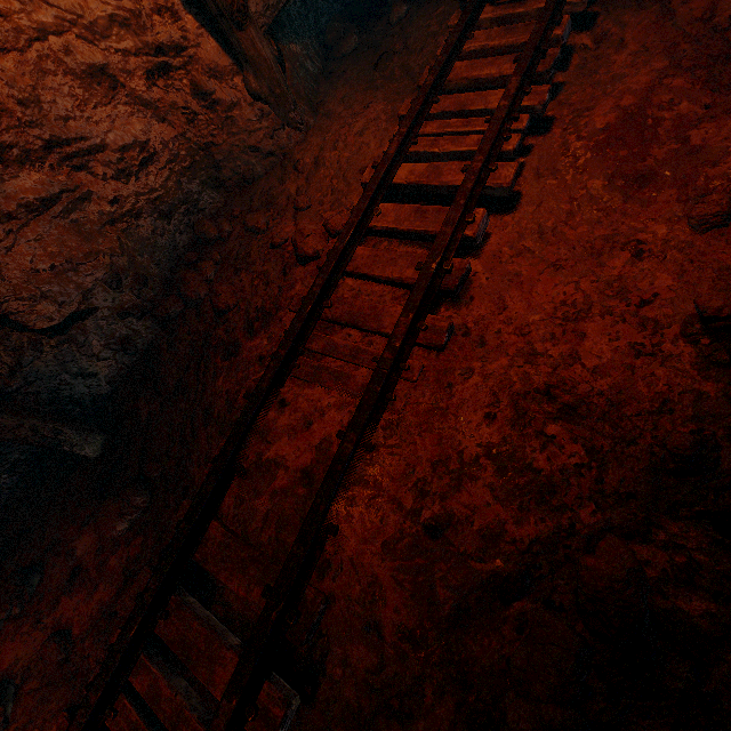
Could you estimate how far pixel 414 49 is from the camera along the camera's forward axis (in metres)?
3.97

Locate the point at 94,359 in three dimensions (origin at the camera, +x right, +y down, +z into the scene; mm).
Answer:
(-2354, -55, 3172)

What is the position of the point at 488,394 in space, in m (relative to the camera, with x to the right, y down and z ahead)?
(0.65, 0.15, 1.92)

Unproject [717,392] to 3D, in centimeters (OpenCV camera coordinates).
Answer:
(161, 12, 167)

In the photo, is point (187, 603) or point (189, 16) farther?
point (189, 16)

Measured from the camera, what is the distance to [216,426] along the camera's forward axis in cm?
247

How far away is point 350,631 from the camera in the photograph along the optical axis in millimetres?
1727

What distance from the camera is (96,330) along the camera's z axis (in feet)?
10.4

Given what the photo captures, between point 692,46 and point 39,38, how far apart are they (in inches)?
184

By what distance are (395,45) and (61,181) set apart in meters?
3.64

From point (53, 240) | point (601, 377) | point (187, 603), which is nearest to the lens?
point (601, 377)

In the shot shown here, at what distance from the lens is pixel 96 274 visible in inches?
123

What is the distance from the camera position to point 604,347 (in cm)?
191

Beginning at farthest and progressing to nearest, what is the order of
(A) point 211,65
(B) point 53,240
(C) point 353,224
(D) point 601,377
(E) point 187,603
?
(A) point 211,65 → (B) point 53,240 → (C) point 353,224 → (E) point 187,603 → (D) point 601,377

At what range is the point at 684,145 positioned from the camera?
2271mm

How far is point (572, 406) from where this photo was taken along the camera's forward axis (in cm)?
181

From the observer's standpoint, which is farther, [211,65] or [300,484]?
[211,65]

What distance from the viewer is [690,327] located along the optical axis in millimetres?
1792

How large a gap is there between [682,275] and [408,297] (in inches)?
56.9

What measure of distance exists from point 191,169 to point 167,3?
1.21 metres

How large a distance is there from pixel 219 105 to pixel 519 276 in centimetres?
323

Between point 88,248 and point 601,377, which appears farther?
point 88,248

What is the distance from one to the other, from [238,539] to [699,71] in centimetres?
426
